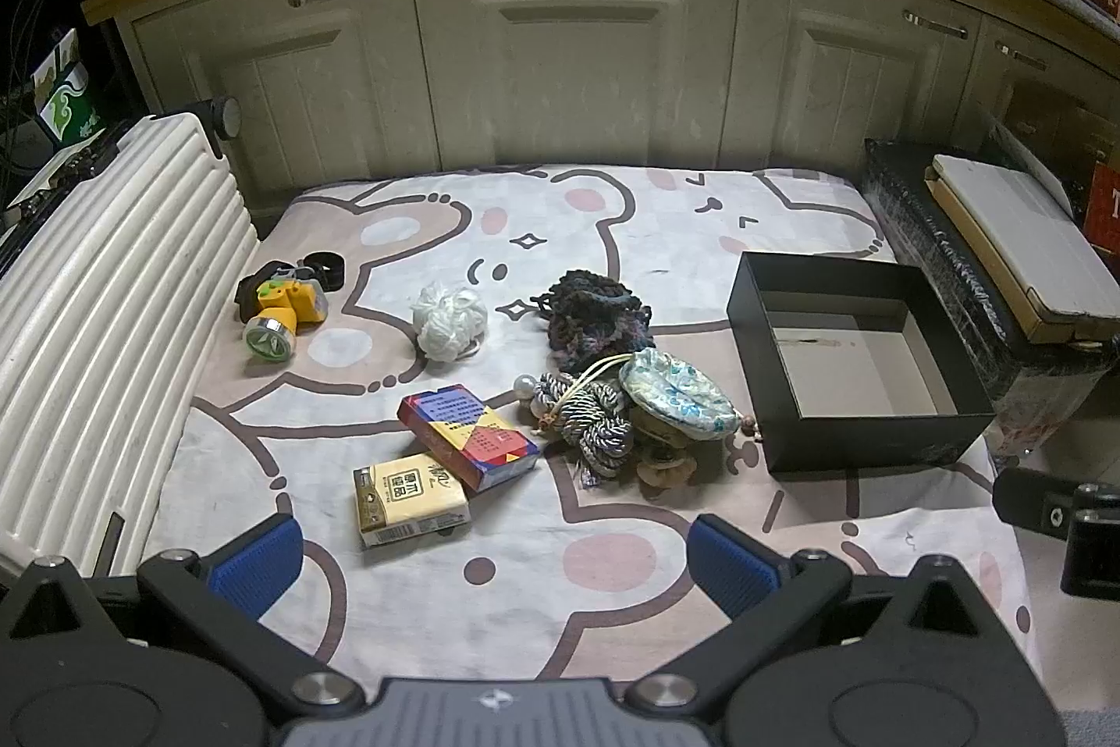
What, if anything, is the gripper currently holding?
Nothing; it is empty.
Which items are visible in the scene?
A yellow headlamp-like device, a white scrunched ball, a dark fuzzy bundle, a twisted cord, a floral pouch, two small cartons, an open box and a ribbed white case are visible.
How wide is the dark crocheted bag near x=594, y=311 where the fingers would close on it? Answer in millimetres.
81
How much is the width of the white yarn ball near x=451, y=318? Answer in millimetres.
64
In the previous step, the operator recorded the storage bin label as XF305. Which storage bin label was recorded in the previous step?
XF305
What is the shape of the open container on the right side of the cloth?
Rectangular
